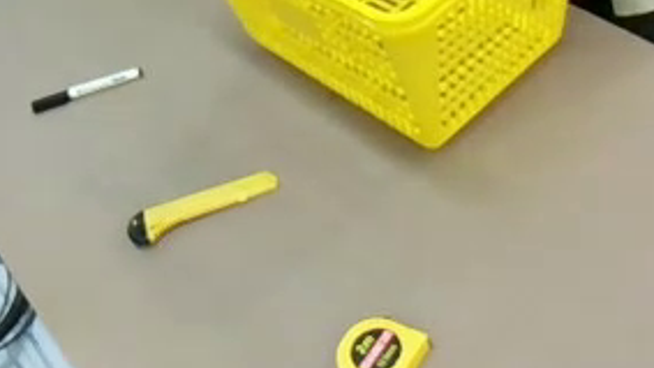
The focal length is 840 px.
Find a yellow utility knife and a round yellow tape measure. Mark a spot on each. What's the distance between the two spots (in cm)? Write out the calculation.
Yellow utility knife: at (153, 221), depth: about 76.4 cm
Round yellow tape measure: at (380, 357), depth: about 60.4 cm
Difference in the image plane: about 21.1 cm
Depth difference = 76.4 - 60.4 = 16.0 cm
Distance = sqrt(difference in the image plane^2 + depth difference^2) = sqrt(21.1^2 + 16.0^2) = 26.5 cm
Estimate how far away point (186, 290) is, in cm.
71.8
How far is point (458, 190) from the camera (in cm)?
70.7
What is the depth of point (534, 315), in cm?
61.0
